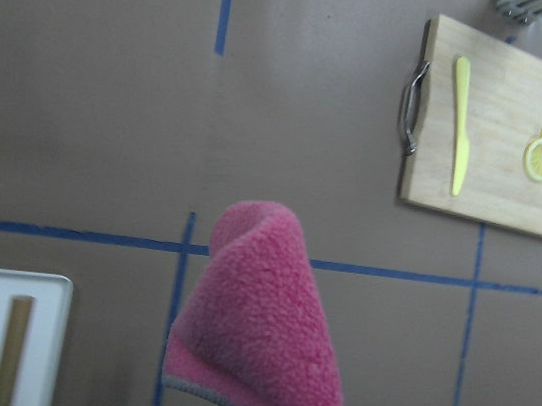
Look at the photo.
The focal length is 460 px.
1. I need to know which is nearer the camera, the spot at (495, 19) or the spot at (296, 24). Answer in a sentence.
Weighing the spot at (495, 19) against the spot at (296, 24) for camera distance, the nearer is the spot at (296, 24).
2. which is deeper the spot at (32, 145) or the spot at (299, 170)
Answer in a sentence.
Out of the spot at (32, 145) and the spot at (299, 170), the one further from the camera is the spot at (299, 170).
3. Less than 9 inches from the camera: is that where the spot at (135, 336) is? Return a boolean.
False
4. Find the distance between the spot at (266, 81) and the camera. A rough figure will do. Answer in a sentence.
The range from the camera to the spot at (266, 81) is 20 inches.
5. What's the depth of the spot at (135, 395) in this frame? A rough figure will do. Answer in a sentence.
The spot at (135, 395) lies at roughly 18 inches from the camera.
